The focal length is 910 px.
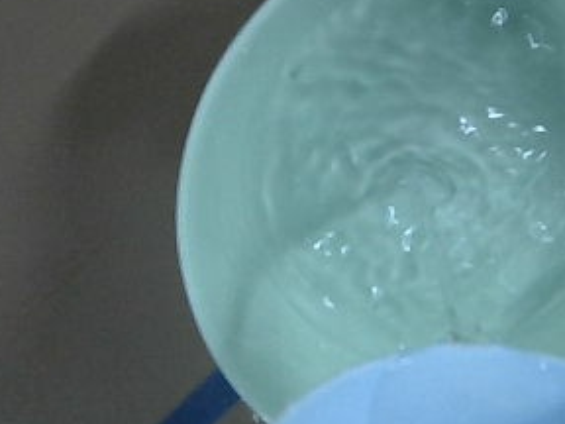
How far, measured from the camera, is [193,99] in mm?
222

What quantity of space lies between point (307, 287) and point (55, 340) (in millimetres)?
63

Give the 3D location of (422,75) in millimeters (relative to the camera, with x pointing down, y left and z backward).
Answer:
(-33, -34, -214)

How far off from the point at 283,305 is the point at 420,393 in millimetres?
70

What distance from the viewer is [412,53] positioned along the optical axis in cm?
21.3

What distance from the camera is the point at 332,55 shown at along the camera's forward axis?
21.2cm

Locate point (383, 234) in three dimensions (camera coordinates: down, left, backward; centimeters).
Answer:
(0.6, -2.5, -22.3)

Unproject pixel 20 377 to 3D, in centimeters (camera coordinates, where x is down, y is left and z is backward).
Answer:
(4.0, 6.3, -23.3)

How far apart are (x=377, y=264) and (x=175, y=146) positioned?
0.188 ft

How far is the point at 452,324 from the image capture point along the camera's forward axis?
22.8 centimetres

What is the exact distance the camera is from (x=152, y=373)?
0.233 m

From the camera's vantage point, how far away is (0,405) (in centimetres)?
23.5

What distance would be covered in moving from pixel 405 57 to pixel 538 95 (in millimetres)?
34

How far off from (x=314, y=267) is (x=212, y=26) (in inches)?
2.50

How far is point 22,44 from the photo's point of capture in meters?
0.220

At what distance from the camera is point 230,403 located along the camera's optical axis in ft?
0.772

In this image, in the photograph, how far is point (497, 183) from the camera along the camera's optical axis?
221 millimetres

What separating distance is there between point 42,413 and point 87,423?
0.011 m
